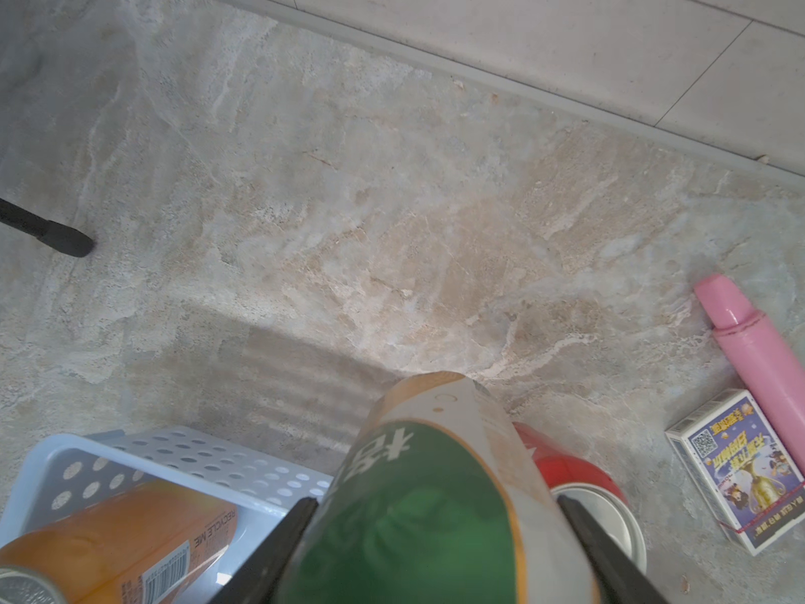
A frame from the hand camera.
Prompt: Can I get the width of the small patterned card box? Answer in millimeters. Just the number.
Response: 65

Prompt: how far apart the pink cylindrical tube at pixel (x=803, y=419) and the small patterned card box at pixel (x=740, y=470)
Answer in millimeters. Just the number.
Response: 52

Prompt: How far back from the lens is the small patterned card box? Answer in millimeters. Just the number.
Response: 236

